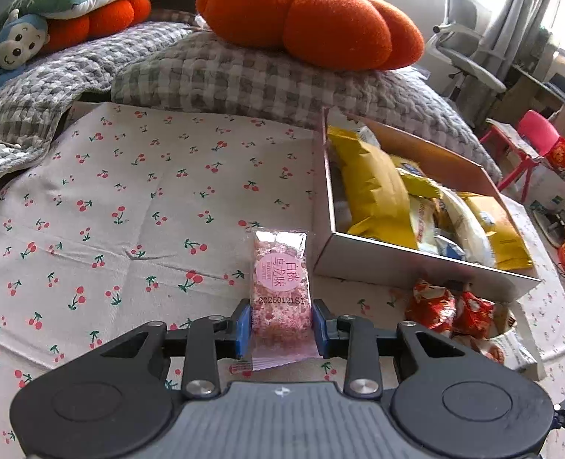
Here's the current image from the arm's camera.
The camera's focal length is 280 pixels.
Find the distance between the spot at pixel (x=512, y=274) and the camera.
18.4 centimeters

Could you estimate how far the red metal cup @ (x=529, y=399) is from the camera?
not in frame

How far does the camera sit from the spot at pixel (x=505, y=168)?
133.9 centimeters

